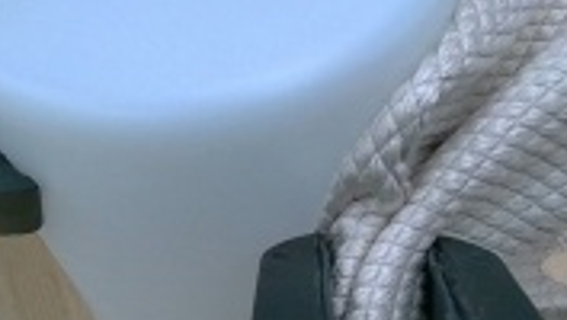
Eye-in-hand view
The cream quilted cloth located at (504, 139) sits 89 millimetres from the camera.
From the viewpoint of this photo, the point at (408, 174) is 90 millimetres away.
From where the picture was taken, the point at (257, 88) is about 87 millimetres away.
